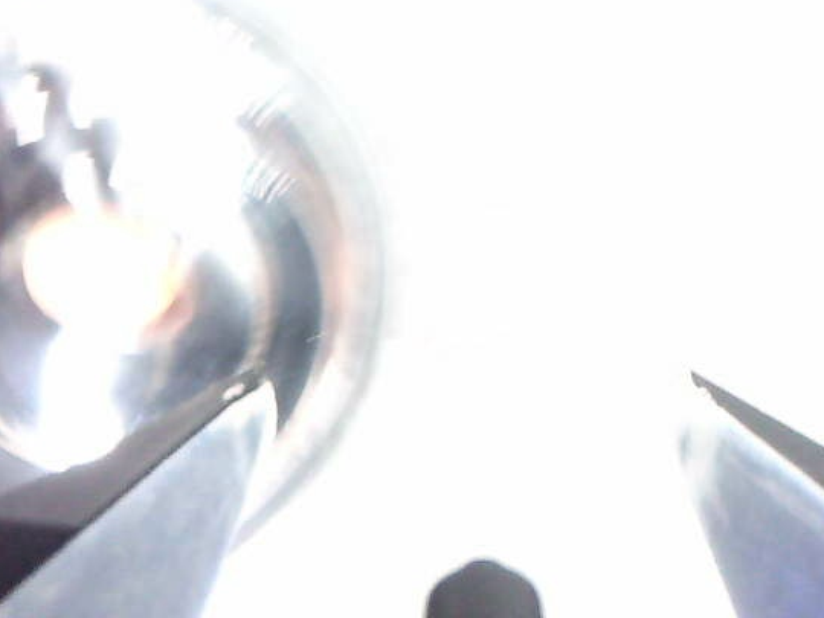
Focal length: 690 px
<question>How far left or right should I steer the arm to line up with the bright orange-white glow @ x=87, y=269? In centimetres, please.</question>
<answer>18.1 centimetres left, approximately.</answer>
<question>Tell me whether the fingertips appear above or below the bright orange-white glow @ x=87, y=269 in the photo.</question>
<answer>The fingertips appear below the bright orange-white glow @ x=87, y=269 in the photo.</answer>
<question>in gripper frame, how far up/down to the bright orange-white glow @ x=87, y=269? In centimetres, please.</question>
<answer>Move the gripper 5.4 centimetres down.</answer>
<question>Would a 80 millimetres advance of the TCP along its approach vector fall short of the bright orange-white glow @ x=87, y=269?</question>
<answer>yes</answer>
